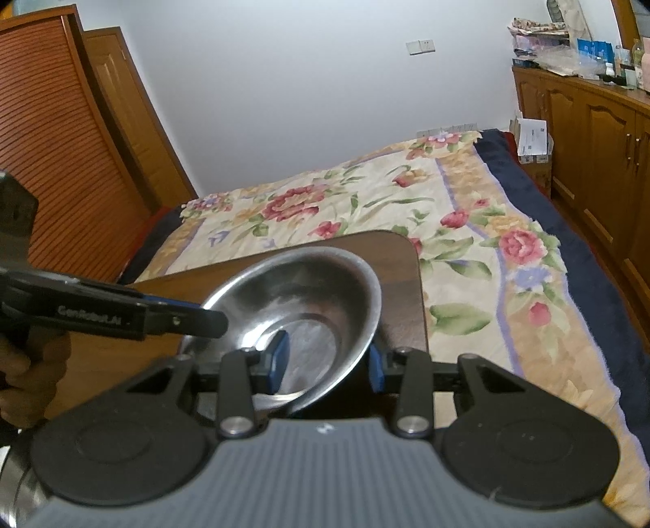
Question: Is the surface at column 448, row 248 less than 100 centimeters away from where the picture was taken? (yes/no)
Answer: Yes

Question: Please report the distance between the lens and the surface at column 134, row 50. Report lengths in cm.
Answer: 153.4 centimeters

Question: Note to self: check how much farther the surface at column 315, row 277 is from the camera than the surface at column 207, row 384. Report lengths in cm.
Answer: 9.7 centimeters

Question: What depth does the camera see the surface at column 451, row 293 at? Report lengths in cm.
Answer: 53.5 centimeters

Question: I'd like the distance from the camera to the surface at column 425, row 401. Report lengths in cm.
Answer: 6.5 centimeters

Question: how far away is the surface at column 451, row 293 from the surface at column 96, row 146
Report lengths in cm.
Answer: 143.5 centimeters

